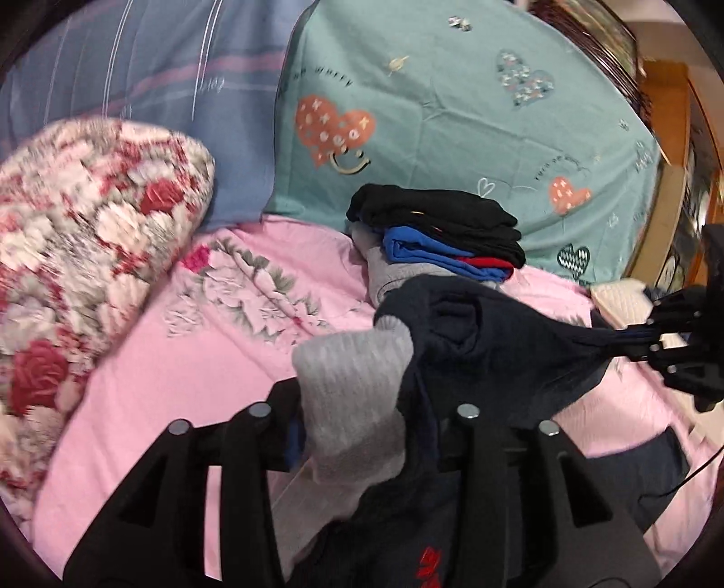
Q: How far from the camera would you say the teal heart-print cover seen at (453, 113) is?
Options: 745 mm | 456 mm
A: 456 mm
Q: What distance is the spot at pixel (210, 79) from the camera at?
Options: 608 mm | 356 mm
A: 356 mm
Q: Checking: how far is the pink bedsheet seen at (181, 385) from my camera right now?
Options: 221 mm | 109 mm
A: 221 mm
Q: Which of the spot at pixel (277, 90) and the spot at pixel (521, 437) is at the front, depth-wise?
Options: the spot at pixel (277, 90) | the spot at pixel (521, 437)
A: the spot at pixel (521, 437)
